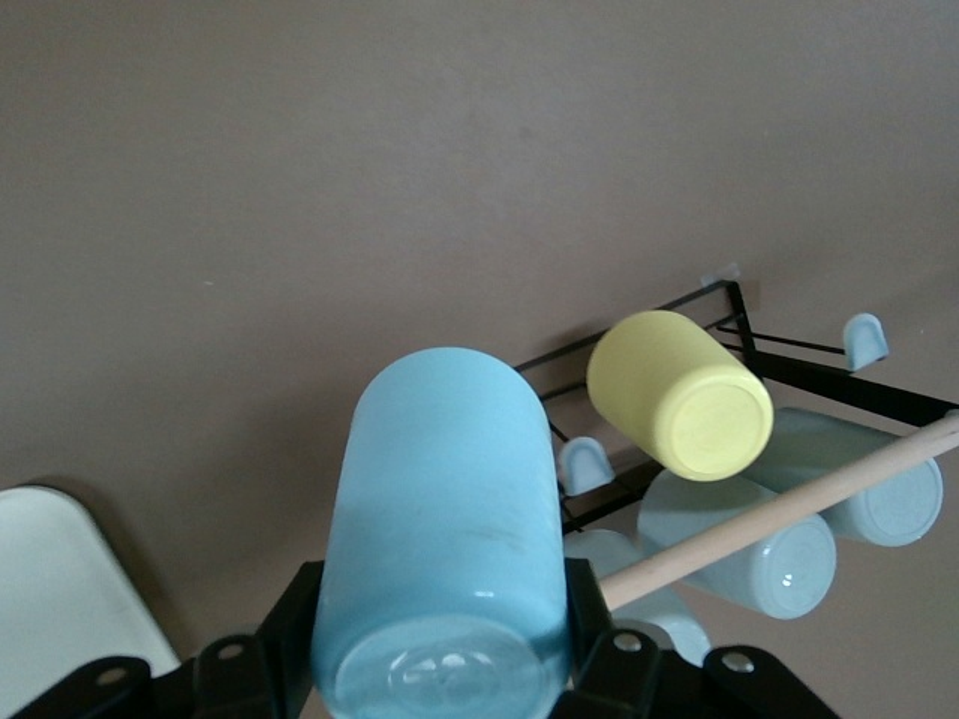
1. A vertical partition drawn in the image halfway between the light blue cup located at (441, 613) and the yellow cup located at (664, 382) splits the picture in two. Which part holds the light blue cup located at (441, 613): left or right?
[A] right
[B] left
[B] left
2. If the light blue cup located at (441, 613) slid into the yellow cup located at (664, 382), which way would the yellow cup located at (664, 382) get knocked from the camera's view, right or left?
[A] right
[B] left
[A] right
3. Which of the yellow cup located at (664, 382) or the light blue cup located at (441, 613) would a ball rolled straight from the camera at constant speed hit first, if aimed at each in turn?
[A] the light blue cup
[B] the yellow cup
[A] the light blue cup
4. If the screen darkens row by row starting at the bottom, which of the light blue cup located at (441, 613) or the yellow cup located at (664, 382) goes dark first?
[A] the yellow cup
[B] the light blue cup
[B] the light blue cup
